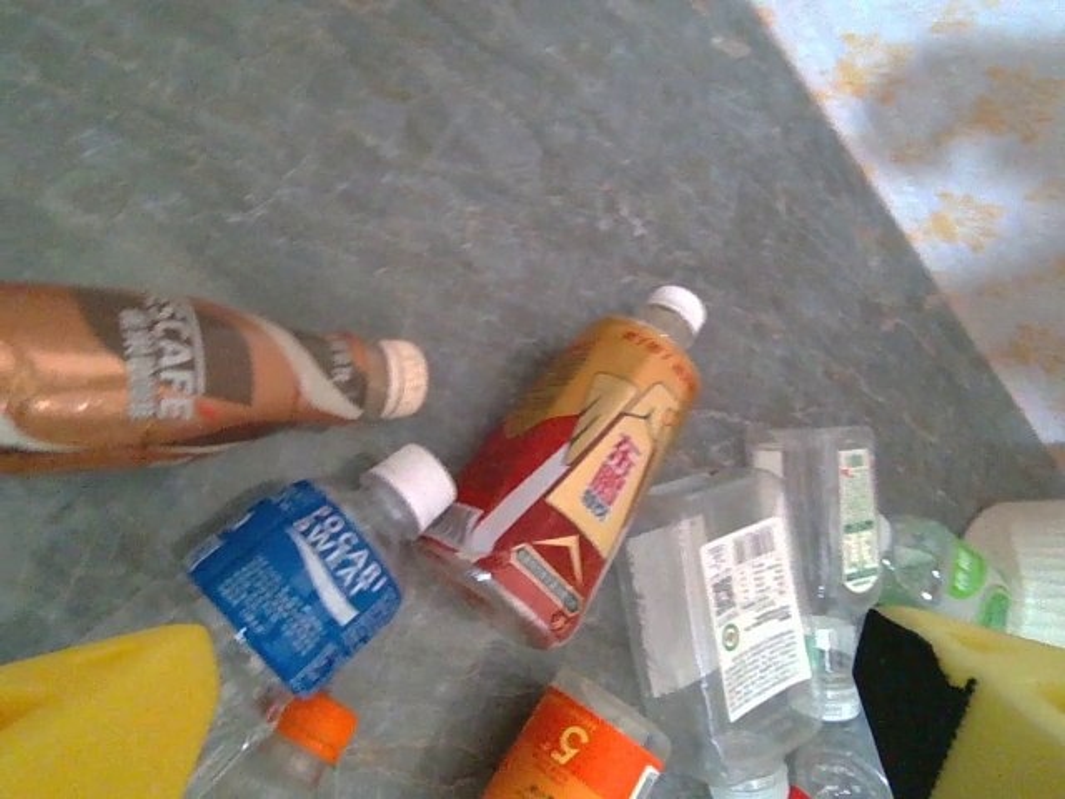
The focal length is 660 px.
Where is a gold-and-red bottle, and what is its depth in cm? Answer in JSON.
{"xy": [556, 481], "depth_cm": 25.2}
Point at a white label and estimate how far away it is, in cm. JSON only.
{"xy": [756, 620], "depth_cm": 31.9}
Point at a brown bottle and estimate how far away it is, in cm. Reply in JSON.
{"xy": [117, 378], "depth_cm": 18.6}
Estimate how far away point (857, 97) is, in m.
0.48
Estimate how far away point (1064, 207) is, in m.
0.46
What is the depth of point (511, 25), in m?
0.35
